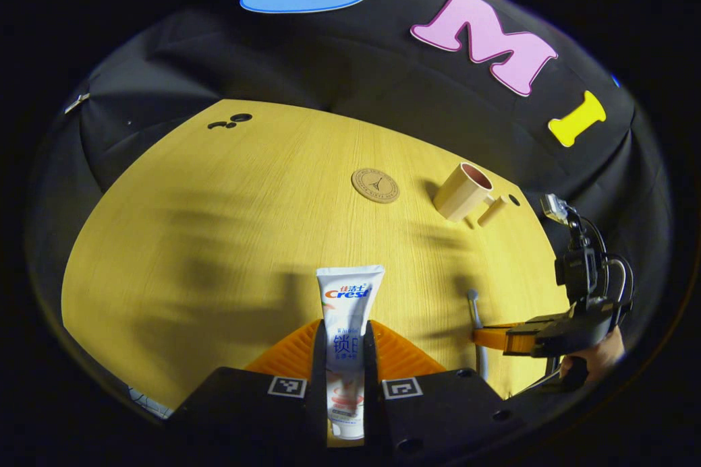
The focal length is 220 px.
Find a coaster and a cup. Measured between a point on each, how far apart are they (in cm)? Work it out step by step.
Coaster: at (375, 184), depth ≈ 37.2 cm
Cup: at (465, 191), depth ≈ 32.4 cm
Offset in the image plane ≈ 15.1 cm
Depth offset = 37.2 − 32.4 = 4.8 cm
Total distance = √(offset in the image plane² + depth offset²) = √(15.1² + 4.8²) = 15.8 cm
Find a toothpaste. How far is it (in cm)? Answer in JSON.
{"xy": [349, 312], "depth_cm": 12.9}
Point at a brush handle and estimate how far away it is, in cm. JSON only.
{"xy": [474, 312], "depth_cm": 26.6}
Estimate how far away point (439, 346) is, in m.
0.223
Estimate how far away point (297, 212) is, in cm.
29.0
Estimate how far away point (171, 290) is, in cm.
17.1
